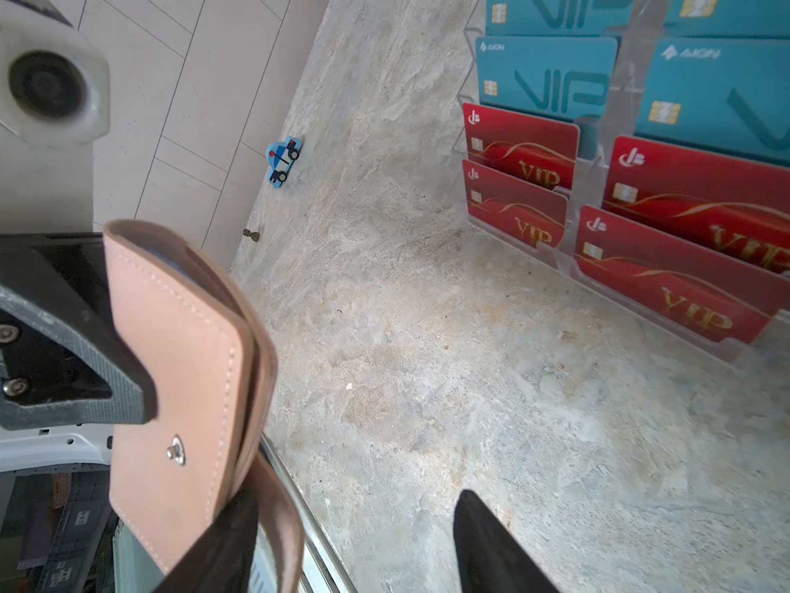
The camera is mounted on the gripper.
### Turning the picture 90 degrees clockwise into portrait, which half would hold the red card at pixel [735, 202], the top or bottom?
Bottom.

### Would the red card at pixel [735, 202] appear on the left or right if this photo were shown mirrored?
Left.

